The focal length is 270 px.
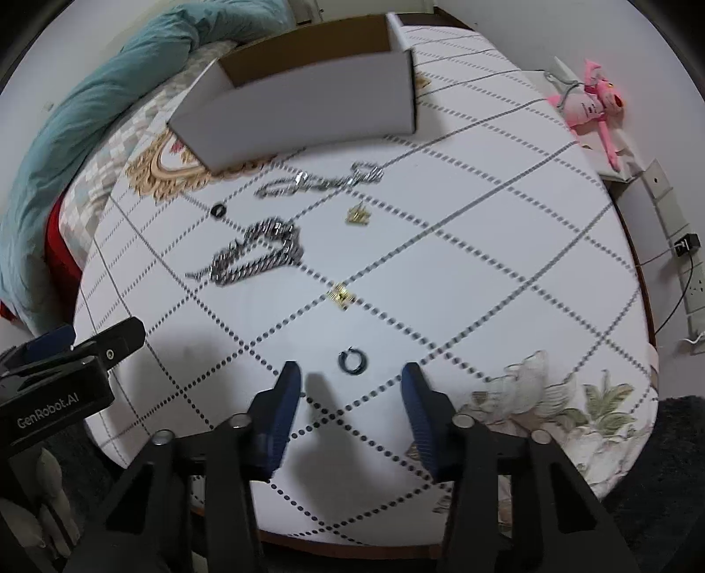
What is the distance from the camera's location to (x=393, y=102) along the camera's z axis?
142 millimetres

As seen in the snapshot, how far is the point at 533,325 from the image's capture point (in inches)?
4.67

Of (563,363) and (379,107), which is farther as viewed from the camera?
(379,107)

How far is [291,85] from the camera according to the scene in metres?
0.126

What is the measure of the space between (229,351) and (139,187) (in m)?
0.264

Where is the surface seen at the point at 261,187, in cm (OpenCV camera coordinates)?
(-6.5, -8.2, 18.0)

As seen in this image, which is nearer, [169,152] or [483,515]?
[483,515]

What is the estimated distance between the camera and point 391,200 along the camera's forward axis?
0.155 m

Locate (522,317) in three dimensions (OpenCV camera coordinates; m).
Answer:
(0.089, 0.009, 0.121)

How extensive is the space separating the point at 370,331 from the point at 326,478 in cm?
8.2

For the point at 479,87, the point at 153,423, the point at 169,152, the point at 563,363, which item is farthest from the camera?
the point at 169,152

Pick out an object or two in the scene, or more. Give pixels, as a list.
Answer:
- thin silver chain (320, 182)
- thick silver chain (258, 254)
- pink plush toy (591, 102)
- dark hoop ring (351, 360)
- power strip (688, 265)
- small black ring (218, 210)

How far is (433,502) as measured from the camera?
4.10 inches

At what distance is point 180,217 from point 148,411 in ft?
0.531

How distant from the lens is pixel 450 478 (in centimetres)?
6.3

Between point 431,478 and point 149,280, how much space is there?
0.245 metres

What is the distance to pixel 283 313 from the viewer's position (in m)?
0.148

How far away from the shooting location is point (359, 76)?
0.122 metres
